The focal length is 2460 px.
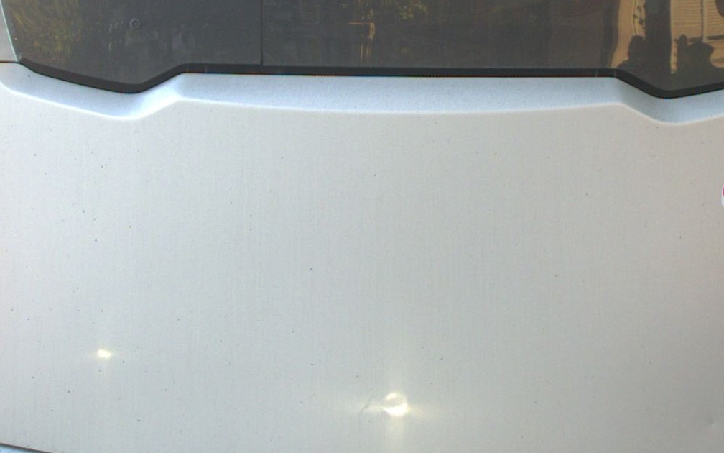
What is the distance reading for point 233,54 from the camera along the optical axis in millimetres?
6039

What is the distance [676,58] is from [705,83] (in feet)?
0.31

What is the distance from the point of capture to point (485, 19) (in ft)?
19.9

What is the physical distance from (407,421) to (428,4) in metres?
1.02

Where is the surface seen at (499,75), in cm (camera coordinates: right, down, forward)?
(34, -37, 606)

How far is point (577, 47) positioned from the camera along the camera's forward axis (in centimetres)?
616

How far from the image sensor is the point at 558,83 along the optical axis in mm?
6120

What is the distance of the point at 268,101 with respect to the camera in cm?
605

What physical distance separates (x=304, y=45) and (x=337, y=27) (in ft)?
0.31

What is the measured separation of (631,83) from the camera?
613cm

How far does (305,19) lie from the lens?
19.9 feet

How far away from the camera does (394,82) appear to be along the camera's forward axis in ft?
20.0

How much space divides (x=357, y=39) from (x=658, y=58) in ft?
2.45

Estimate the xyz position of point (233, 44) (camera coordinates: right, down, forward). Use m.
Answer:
(-0.32, -0.44, 6.05)

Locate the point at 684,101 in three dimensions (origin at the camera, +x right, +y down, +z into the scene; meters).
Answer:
(0.80, -0.31, 6.15)

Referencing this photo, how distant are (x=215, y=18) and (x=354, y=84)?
38 cm

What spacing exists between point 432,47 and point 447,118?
0.69ft

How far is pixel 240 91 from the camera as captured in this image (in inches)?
263
